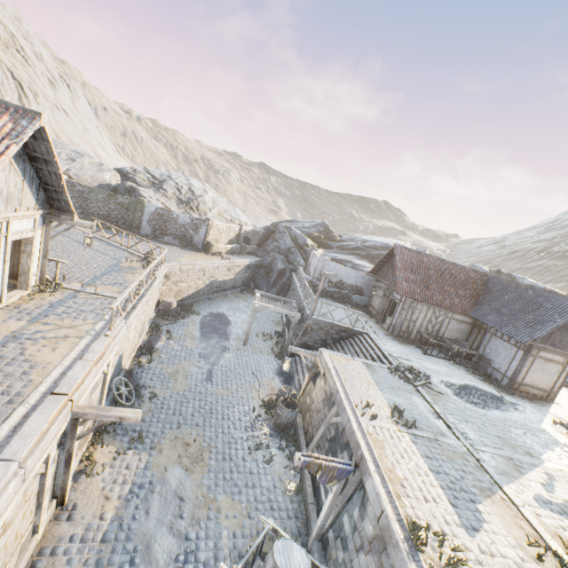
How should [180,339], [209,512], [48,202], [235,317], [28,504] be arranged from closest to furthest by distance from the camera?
[28,504]
[209,512]
[48,202]
[180,339]
[235,317]

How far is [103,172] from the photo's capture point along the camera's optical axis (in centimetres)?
2741

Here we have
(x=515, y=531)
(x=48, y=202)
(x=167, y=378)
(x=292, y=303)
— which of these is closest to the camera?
(x=515, y=531)

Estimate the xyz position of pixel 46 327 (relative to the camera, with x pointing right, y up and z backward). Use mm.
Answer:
(-7419, -1373, -8875)

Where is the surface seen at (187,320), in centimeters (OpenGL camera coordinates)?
(-672, -257, -1981)

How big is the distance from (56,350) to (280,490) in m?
8.36

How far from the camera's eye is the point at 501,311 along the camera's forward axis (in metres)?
17.9

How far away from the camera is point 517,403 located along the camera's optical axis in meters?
14.9

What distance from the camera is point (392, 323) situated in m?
19.9

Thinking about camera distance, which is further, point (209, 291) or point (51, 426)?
point (209, 291)

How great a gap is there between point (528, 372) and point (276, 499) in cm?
1553

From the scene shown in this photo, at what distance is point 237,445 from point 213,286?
16.2 metres

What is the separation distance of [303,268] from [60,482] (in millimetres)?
26911

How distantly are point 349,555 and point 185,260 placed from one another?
775 inches

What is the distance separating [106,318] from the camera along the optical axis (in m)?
10.4

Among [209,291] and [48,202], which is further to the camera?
[209,291]

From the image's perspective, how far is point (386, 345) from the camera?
56.7 ft

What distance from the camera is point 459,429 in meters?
10.6

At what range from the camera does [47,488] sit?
20.7 feet

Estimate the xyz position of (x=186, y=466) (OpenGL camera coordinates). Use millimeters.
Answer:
(-3248, -6096, -9492)

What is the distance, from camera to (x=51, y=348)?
8055 mm

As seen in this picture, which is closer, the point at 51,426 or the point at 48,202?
the point at 51,426

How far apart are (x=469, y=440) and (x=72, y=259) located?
64.7 ft
